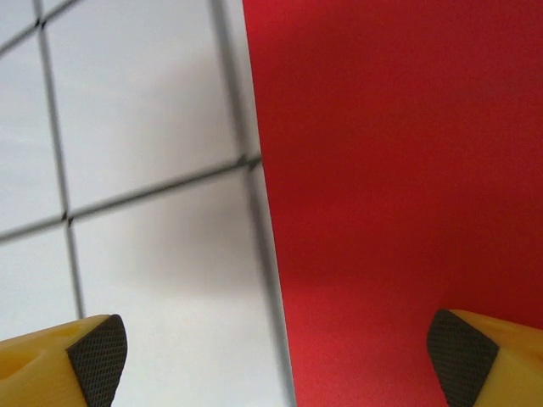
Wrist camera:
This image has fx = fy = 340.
What depth would a depth sensor at the camera report for the point at (x=400, y=304)? Answer: 9.7cm.
please estimate depth for the point at (x=211, y=172) Answer: 12.4cm.
Between the point at (x=507, y=41) and the point at (x=414, y=165), how far is it? Answer: 3.8cm.
The point at (x=228, y=349) — depth? Answer: 12.1cm.
Please report the distance between the lens and the point at (x=441, y=266). Answer: 9.3cm.
i need the depth for the point at (x=414, y=165) Answer: 9.5cm.
What's the camera's distance to the point at (x=507, y=41)? Answer: 8.6cm.
